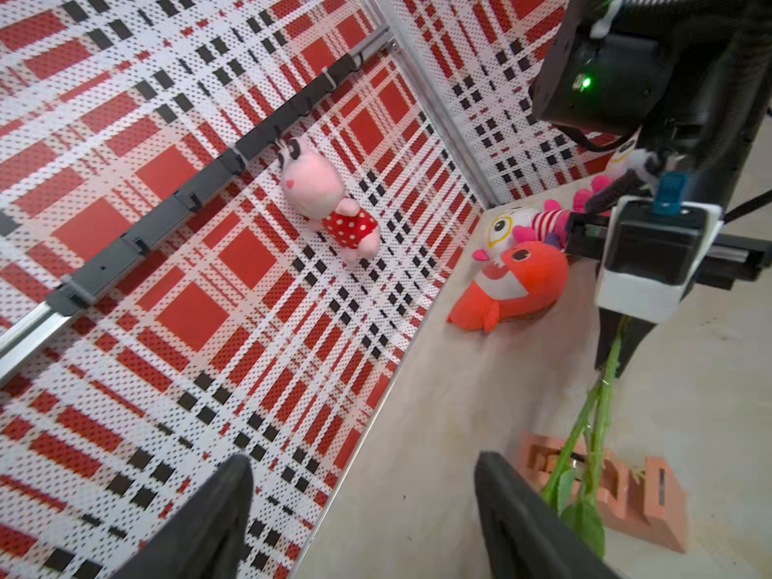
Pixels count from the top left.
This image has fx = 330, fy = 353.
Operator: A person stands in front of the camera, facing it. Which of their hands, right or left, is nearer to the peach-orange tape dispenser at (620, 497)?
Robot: left
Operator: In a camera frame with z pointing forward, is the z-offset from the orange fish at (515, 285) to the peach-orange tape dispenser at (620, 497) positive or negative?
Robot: negative
